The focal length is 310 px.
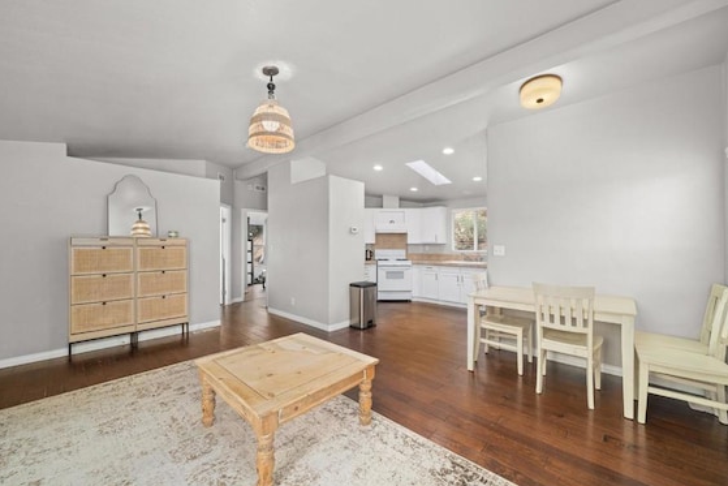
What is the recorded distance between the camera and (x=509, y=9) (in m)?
2.08

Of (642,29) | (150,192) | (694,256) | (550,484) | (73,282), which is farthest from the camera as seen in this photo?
(150,192)

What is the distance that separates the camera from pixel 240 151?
4.97 metres

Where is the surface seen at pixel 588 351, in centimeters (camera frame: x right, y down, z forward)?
(177, 86, 253)

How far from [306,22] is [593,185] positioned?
3122 millimetres

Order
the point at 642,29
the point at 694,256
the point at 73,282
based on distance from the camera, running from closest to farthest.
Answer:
the point at 642,29, the point at 694,256, the point at 73,282

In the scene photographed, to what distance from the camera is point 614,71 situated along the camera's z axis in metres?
2.76

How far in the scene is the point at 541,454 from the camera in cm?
195

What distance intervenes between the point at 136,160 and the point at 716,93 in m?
7.07

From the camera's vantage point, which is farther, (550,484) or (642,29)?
(642,29)

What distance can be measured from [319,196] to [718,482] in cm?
446

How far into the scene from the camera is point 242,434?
2.04 meters

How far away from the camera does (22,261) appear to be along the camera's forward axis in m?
3.31

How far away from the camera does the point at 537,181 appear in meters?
3.63

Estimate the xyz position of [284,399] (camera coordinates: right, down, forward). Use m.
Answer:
(-0.44, 0.86, 1.67)

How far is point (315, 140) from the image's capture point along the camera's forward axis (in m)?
4.43

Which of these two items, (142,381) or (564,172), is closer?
(142,381)

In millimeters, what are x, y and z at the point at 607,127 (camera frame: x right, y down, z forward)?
(2407, -1150, 3200)

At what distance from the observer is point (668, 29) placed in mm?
2246

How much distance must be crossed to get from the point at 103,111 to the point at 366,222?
5.36 metres

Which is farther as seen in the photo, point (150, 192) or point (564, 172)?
point (150, 192)

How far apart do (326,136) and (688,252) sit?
3.96 metres

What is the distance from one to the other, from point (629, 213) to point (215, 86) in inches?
162
